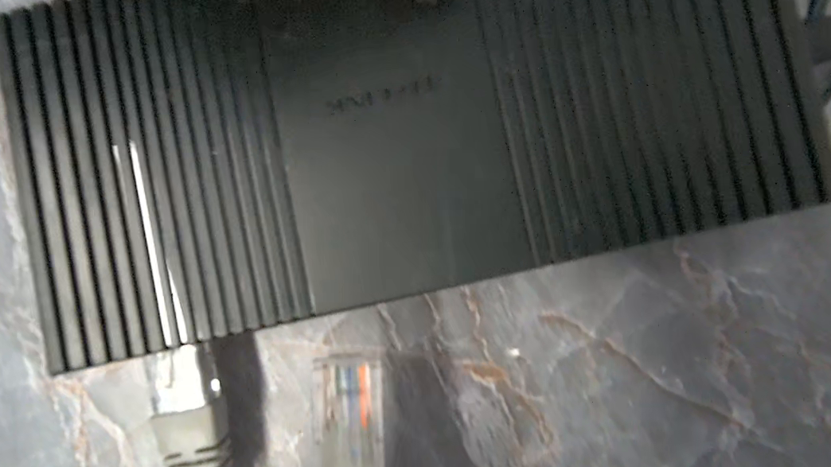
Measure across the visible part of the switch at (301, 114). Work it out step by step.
True size ≈ 13.8 cm
Edges: (18, 181), (793, 0)
Apparent size = √((793 − 18)² + (181 − 0)²) = 796 px
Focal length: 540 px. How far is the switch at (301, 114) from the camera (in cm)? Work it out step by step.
Distance from the camera = focal length × true size / apparent size = 540 × 13.8 / 796 = 9.4 cm
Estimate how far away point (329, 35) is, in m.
0.097
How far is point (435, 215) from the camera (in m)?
0.094
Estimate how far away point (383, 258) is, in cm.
9.5
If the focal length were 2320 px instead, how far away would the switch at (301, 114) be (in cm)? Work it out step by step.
Distance from the camera = focal length × true size / apparent size = 2320 × 13.8 / 796 = 40.2 cm
